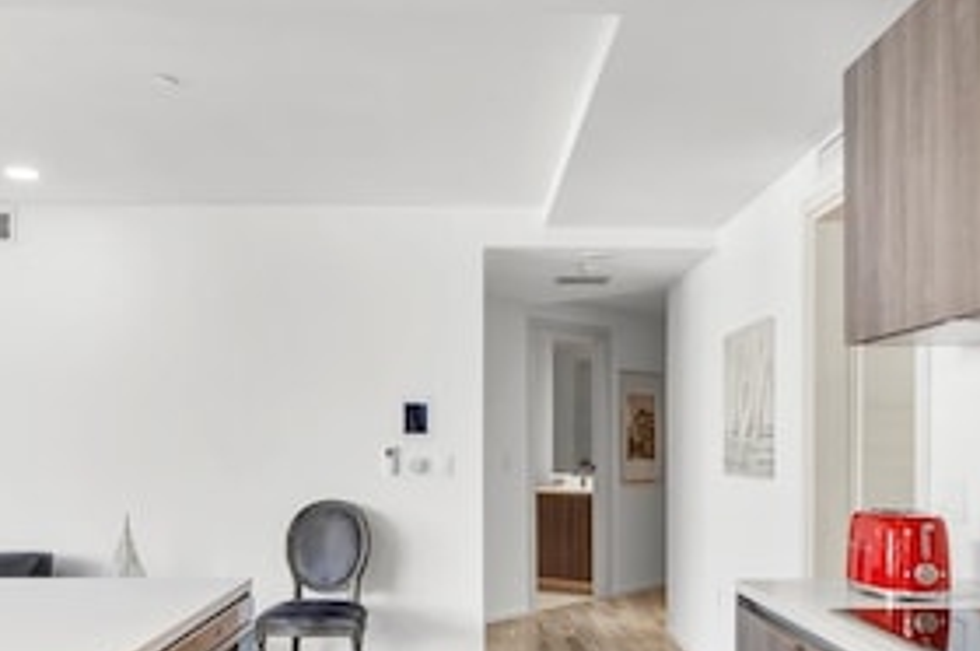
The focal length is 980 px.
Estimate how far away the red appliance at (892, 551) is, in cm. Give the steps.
Endpoints: (845, 551), (950, 551)
Actual size ≈ 24.8 cm
Size in pixels = 950 - 845 = 105 px
Distance = focal length * actual size / size in pixels = 980 * 24.8 / 105 = 231.5 cm
